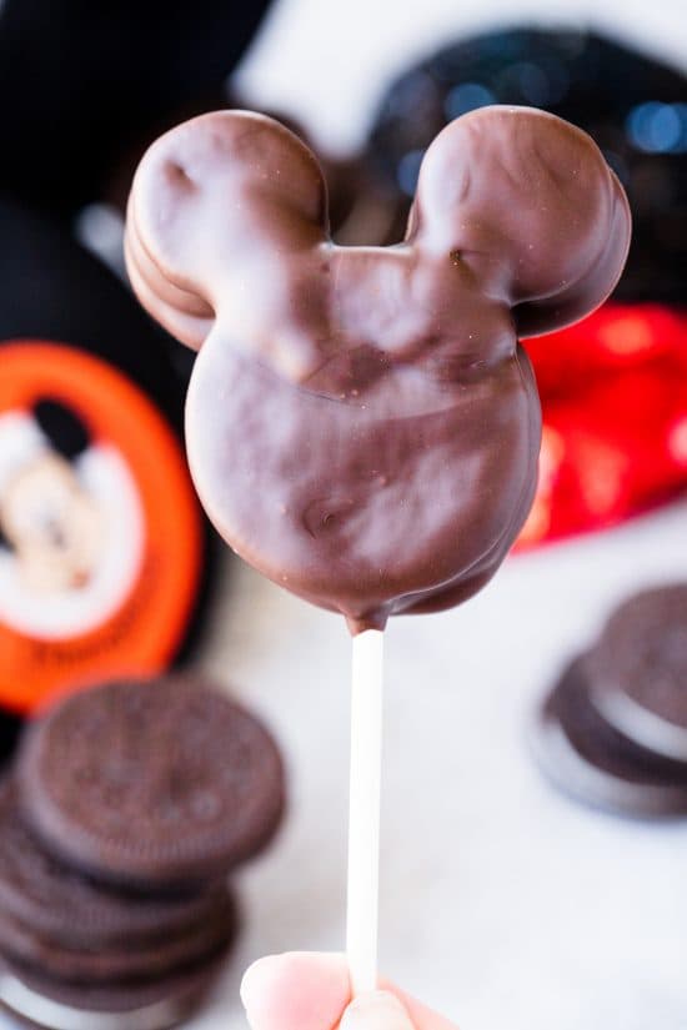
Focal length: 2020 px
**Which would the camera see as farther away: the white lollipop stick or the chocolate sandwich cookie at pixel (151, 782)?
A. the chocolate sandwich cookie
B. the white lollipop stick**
A

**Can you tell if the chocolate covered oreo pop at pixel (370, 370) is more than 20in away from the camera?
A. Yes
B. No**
B

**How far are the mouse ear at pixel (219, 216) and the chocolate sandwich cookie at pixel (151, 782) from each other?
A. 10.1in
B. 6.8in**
B

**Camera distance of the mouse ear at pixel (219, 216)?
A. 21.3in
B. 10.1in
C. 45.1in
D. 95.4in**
B

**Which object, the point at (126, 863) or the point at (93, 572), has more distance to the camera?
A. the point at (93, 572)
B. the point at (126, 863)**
A

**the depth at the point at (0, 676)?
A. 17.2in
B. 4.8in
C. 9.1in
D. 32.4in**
A

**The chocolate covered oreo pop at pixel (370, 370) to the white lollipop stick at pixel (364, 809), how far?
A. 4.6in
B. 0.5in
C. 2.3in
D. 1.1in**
C

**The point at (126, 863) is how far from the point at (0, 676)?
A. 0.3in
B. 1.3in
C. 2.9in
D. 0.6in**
C

